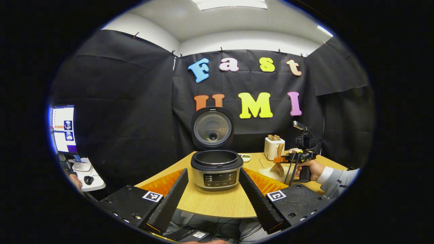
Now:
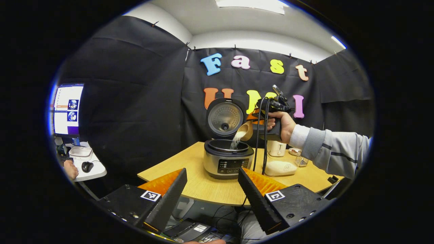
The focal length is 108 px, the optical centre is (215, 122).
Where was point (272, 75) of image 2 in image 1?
[263, 74]
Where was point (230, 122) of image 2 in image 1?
[218, 131]
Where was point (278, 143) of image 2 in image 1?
[275, 145]
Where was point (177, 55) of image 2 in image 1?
[164, 65]
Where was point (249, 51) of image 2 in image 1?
[236, 52]
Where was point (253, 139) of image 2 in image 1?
[249, 144]
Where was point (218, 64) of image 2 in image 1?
[206, 70]
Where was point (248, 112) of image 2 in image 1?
[242, 116]
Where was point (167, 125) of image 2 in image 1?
[162, 137]
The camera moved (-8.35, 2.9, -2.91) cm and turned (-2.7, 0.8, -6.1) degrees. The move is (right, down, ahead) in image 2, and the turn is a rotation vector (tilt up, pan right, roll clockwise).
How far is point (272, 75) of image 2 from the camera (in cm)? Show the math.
Same point in image 1: (263, 74)
Lens distortion: too large to triangulate
Depth ≈ 100.5 cm
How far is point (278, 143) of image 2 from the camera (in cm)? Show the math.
Same point in image 1: (275, 145)
Lens distortion: too large to triangulate
Depth ≈ 65.0 cm
